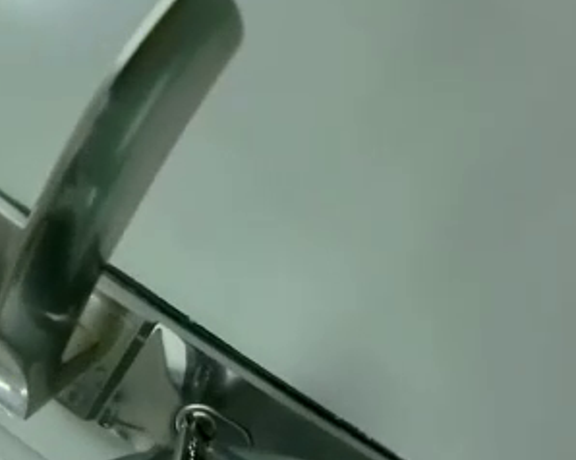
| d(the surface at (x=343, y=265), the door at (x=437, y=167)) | 72 mm |
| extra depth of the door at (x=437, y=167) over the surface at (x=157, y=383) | 42 mm |
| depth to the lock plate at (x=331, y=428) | 131 mm |
